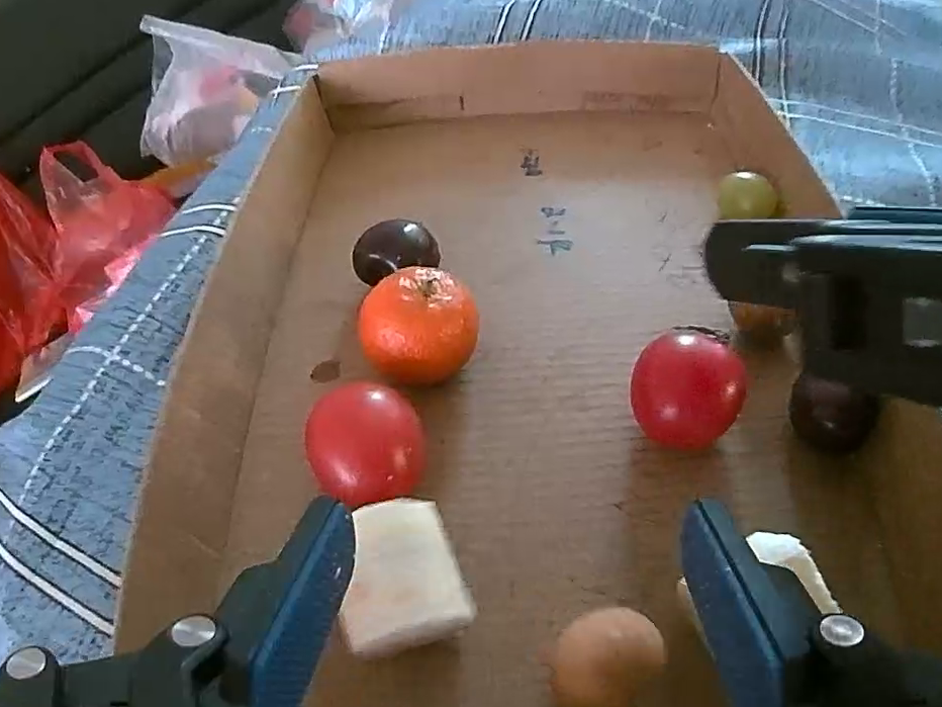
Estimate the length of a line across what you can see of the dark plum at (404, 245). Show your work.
Actual size: about 2.9 cm
Endpoints: (351, 261), (435, 236)
Size in the image = sqrt((435 - 351)^2 + (261 - 236)^2) = 88 px
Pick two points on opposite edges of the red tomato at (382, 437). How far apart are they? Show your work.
Actual size: about 3.1 cm
Endpoints: (305, 455), (424, 428)
Size in the image = sqrt((424 - 305)^2 + (455 - 428)^2) = 122 px
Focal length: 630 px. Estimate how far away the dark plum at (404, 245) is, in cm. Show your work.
Distance from the camera = focal length * actual size / size in the image = 630 * 2.9 / 88 = 20.8 cm
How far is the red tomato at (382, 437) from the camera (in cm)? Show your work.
Distance from the camera = focal length * actual size / size in the image = 630 * 3.1 / 122 = 16.0 cm
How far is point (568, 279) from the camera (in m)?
0.214
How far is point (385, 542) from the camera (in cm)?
13.1
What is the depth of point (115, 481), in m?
0.163
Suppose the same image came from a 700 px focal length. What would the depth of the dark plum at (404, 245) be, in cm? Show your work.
Distance from the camera = focal length * actual size / size in the image = 700 * 2.9 / 88 = 23.1 cm
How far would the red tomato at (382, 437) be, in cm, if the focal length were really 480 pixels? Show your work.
Distance from the camera = focal length * actual size / size in the image = 480 * 3.1 / 122 = 12.2 cm
